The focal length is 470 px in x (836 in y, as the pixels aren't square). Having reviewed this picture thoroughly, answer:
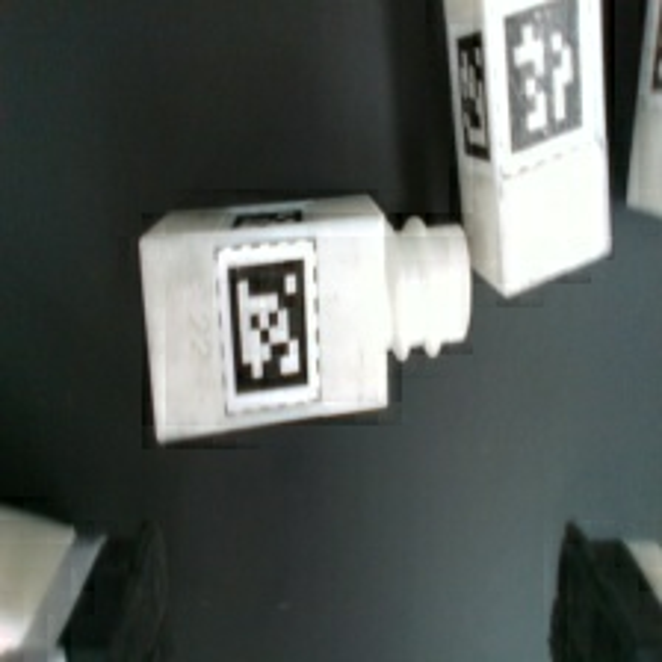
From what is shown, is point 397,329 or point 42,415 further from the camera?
point 42,415

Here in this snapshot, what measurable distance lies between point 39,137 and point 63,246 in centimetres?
1.9

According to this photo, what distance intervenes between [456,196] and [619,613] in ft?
0.321

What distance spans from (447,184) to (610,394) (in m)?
0.075

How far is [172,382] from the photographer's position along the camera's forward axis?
4.93 inches

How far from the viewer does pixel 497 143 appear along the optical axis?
12.3 cm

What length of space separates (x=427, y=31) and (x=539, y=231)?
0.165 ft

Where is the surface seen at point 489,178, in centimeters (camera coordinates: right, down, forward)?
(4.2, -2.3, 12.8)

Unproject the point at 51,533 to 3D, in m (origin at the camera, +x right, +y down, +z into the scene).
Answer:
(-0.093, 0.038, 0.153)

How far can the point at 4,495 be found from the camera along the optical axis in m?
0.156

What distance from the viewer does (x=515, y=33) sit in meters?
0.119

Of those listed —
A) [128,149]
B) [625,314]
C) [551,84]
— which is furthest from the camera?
[625,314]

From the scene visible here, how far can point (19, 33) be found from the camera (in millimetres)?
137

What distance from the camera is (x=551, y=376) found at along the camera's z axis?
0.166 metres

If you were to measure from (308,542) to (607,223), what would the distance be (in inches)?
4.34

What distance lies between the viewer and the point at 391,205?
0.153 m

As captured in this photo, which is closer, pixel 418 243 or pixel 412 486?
pixel 418 243

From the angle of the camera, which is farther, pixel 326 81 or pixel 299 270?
pixel 326 81

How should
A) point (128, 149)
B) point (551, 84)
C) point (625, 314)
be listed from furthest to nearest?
point (625, 314) > point (128, 149) > point (551, 84)

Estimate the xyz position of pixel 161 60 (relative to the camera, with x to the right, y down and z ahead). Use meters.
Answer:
(-0.053, -0.045, 0.142)

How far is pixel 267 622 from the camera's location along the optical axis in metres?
0.171

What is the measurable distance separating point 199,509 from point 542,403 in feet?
0.403

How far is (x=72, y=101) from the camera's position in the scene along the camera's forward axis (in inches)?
5.55
